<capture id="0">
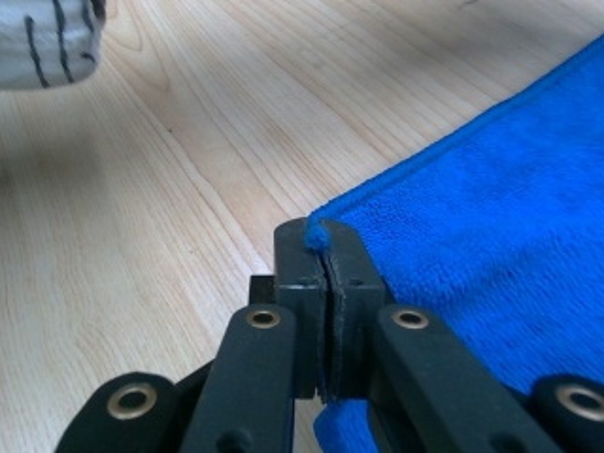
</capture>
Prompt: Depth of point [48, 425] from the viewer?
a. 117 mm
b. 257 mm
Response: a

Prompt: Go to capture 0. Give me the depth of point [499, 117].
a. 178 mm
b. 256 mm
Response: a

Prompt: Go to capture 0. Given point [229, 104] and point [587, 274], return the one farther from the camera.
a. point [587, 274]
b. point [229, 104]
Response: b

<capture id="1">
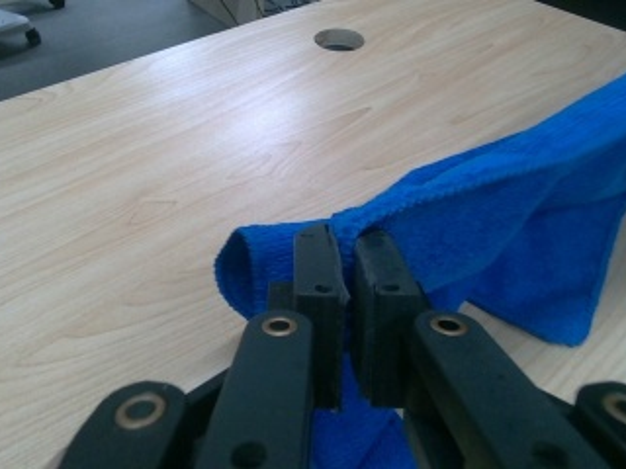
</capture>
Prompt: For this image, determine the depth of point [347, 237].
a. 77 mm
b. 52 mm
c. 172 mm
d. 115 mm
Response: d

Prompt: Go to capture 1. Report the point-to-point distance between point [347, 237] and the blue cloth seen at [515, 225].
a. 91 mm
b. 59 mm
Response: a

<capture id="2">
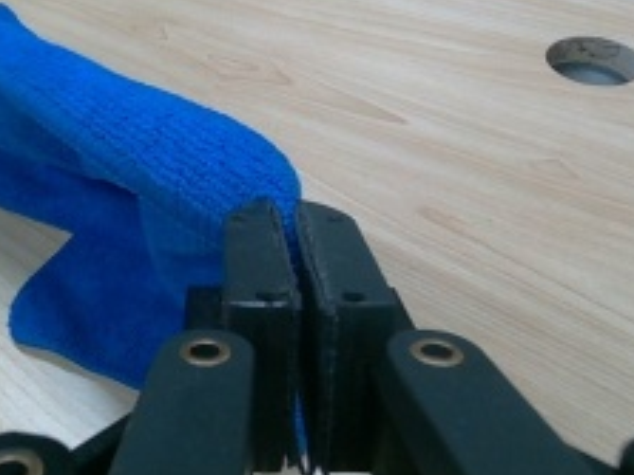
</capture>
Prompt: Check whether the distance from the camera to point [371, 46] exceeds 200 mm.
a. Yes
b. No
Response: a

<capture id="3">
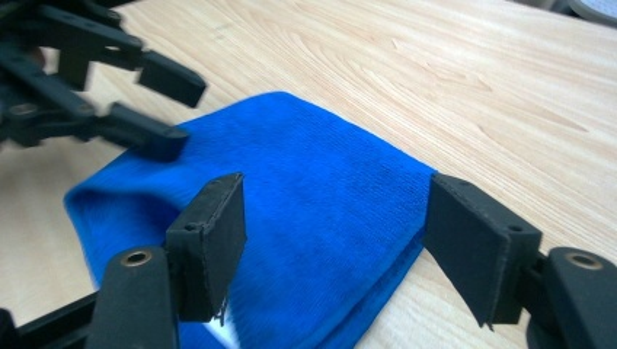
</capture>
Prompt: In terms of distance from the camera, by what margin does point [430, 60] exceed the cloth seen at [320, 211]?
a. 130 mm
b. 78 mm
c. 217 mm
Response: a

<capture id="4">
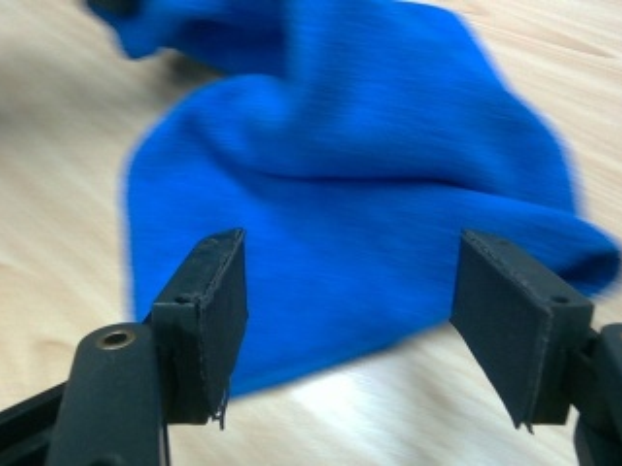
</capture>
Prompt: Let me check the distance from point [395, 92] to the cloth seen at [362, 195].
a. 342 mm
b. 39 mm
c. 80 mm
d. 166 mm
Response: b

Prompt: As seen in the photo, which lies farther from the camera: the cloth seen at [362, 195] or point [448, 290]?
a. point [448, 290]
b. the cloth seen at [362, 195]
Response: b

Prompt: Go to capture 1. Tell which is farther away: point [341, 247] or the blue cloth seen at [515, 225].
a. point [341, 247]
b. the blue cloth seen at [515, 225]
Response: b

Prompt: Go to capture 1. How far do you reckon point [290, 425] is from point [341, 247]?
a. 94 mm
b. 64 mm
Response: b

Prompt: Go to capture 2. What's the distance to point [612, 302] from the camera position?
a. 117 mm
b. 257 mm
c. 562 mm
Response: b

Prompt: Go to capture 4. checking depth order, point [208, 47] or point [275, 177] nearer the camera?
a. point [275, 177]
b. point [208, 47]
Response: a

